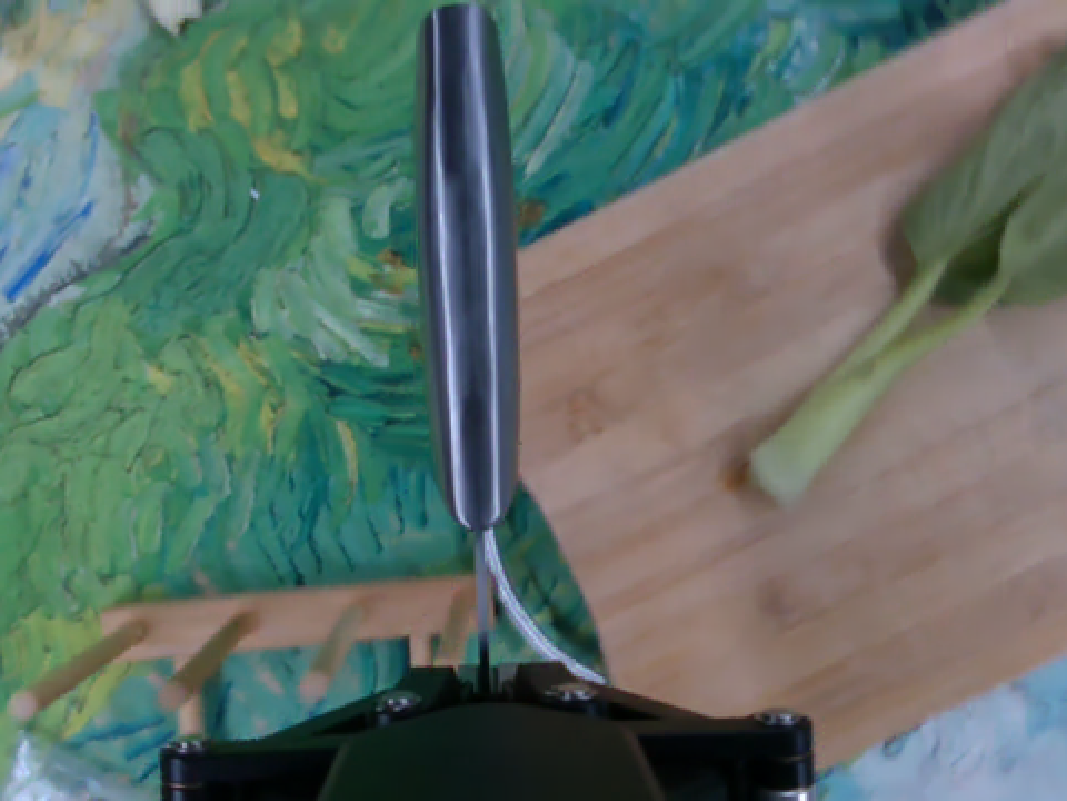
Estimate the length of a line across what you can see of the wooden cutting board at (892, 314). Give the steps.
Actual size ~ 22.4 cm
Endpoints: (796, 109), (1053, 657)
Size in the image = sqrt((1053 - 796)**2 + (657 - 109)**2) = 605 px
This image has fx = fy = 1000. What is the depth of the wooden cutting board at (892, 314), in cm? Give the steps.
Distance = focal length * actual size / size in the image = 1000 * 22.4 / 605 = 37.0 cm
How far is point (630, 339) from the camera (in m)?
0.37
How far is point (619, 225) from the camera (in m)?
0.37
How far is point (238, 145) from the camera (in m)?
0.39
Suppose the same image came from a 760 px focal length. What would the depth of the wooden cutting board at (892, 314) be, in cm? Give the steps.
Distance = focal length * actual size / size in the image = 760 * 22.4 / 605 = 28.1 cm
